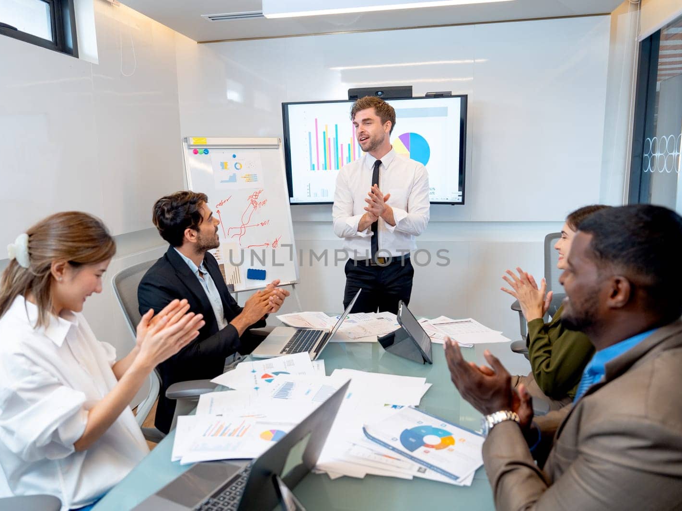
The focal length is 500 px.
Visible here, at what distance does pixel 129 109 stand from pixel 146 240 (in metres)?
0.90

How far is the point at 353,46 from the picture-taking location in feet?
12.0

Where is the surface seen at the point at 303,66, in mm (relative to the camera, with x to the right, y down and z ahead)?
(-285, -1422, 3733)

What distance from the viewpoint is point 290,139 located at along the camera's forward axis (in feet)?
12.2

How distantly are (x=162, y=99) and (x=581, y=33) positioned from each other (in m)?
2.99

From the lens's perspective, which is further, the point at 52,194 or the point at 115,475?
the point at 52,194

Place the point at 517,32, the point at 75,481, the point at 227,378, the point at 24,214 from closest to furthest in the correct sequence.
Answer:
the point at 75,481
the point at 227,378
the point at 24,214
the point at 517,32

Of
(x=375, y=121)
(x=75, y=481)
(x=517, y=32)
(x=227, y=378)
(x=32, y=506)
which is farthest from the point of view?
(x=517, y=32)

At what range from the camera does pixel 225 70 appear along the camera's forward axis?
12.6ft

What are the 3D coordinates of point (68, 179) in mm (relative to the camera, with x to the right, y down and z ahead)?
(-1459, -405, 2651)

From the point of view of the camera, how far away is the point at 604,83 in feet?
11.2

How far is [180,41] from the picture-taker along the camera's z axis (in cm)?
383

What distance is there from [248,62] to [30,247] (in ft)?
9.54

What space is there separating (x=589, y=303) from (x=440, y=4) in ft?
7.30

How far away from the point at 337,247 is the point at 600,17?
2.42 meters

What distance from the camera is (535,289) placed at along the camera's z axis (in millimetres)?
1863

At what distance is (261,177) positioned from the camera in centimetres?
346

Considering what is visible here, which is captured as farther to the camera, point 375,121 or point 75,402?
point 375,121

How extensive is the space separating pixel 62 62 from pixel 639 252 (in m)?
2.82

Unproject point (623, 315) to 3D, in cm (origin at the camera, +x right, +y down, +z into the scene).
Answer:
(52, 11, 92)

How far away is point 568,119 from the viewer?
3.50 metres

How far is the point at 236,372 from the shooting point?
1655 millimetres

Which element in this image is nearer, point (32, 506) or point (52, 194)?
point (32, 506)
